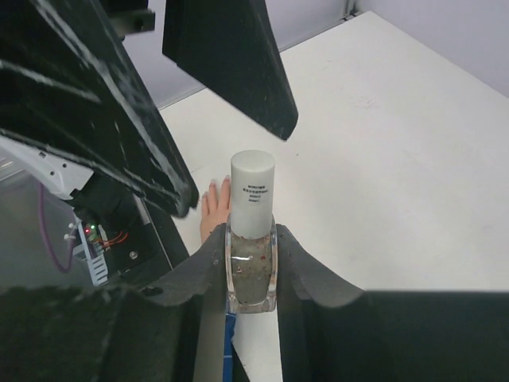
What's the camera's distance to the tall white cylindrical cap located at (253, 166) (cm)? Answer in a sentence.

The estimated depth of the tall white cylindrical cap located at (253, 166) from the camera is 10.4 centimeters.

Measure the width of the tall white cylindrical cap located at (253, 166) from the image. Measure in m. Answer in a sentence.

The real-world width of the tall white cylindrical cap located at (253, 166) is close to 0.014 meters.

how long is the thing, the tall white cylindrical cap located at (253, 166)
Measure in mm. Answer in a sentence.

The estimate for the length of the tall white cylindrical cap located at (253, 166) is 33 millimeters.

